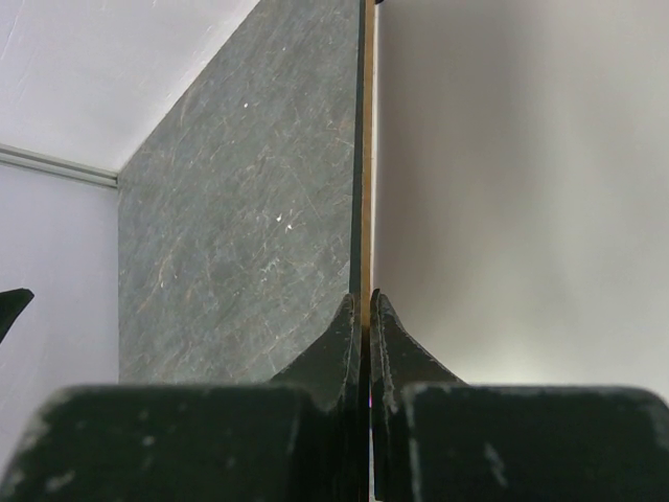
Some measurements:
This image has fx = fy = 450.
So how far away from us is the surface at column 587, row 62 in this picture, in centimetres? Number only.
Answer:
31.0
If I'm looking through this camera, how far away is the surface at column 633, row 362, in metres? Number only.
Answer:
0.260
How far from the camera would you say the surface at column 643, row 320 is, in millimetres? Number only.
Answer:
261
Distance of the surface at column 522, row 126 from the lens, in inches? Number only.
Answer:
13.3
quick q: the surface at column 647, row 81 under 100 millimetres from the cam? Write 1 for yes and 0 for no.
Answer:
0
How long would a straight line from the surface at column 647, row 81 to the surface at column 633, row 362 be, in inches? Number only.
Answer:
7.2
